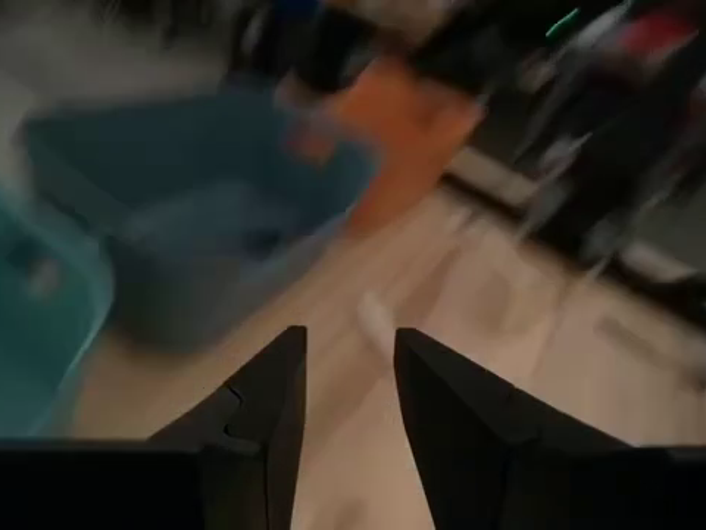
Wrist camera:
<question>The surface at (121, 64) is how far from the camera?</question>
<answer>The depth is 265.0 centimeters.</answer>
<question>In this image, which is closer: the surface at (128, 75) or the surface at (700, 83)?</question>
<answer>The closer one is the surface at (700, 83).</answer>
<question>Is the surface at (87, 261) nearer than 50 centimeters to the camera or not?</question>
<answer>yes</answer>
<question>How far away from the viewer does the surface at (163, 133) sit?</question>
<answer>42.1 centimeters, roughly.</answer>
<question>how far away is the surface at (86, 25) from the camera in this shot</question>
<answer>That's 291.3 centimeters.</answer>
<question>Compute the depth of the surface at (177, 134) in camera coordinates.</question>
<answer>Approximately 43.8 centimeters.</answer>
